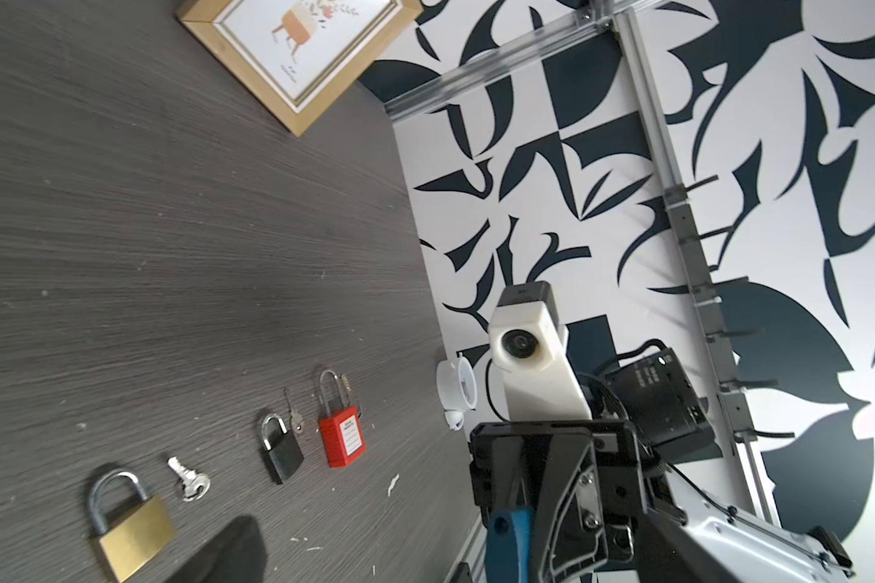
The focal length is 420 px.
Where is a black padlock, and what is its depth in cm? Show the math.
Location: (283, 455)
Opposite edges: (264, 417), (293, 474)
Size in the image = √((293 − 264)² + (474 − 417)²) = 64 px
Actual size ≈ 5.0 cm
Distance = focal length × actual size ÷ size in the image = 420 × 5.0 ÷ 64 = 32.8 cm
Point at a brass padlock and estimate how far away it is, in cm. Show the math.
Location: (129, 540)
Opposite edges: (92, 487), (152, 557)
Size in the image = √((152 − 92)² + (557 − 487)²) = 92 px
Actual size ≈ 5.0 cm
Distance = focal length × actual size ÷ size in the image = 420 × 5.0 ÷ 92 = 22.8 cm
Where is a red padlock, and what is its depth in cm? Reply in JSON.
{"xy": [341, 423], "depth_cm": 40.9}
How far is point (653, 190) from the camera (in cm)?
71.9
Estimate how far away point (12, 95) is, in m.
0.24
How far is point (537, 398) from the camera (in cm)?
25.7
